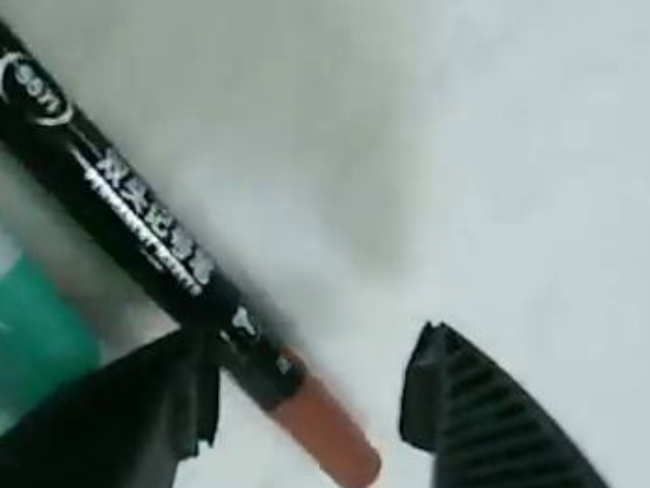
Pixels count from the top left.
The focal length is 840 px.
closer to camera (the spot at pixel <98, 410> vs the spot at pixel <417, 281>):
spot at pixel <98, 410>
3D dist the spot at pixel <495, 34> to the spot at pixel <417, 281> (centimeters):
4.9
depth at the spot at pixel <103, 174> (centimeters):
12.7
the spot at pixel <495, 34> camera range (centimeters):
15.0
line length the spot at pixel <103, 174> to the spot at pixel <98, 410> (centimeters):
3.8
